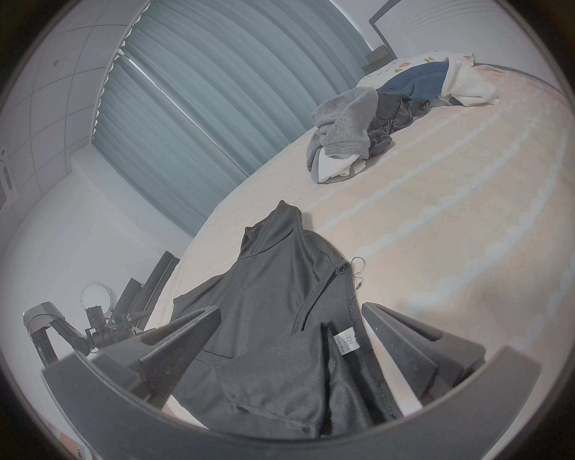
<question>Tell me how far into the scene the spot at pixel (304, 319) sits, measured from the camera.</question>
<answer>6.2 inches</answer>
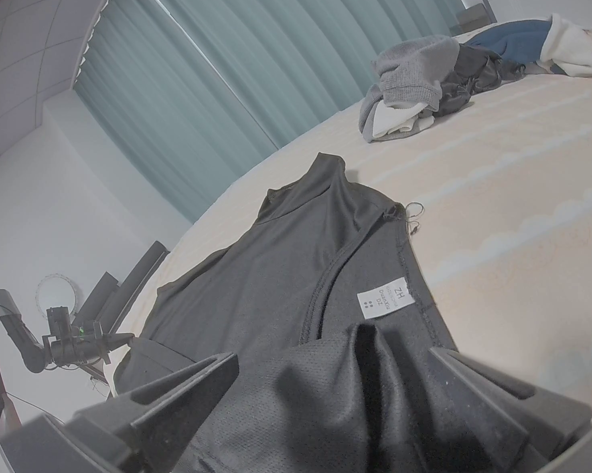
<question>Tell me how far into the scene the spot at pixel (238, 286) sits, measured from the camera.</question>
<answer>9.8 inches</answer>
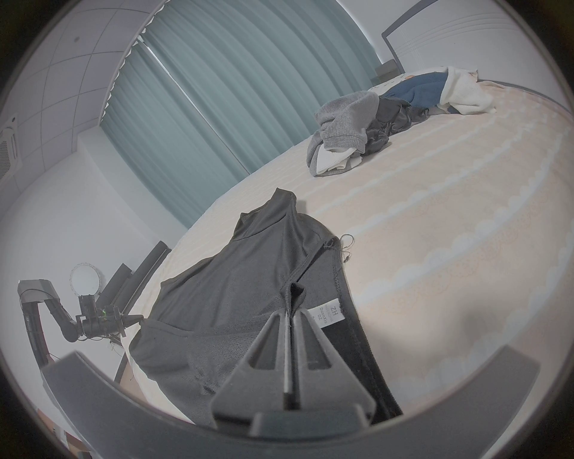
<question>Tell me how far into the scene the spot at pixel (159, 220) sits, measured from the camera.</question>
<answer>77.9 inches</answer>
